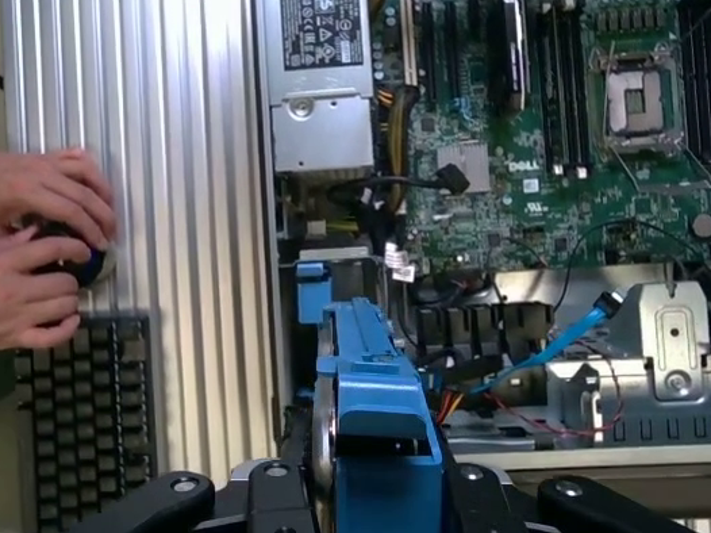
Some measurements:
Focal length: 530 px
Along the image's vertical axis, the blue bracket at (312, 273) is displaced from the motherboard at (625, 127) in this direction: down.
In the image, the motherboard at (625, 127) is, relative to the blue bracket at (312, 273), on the right.
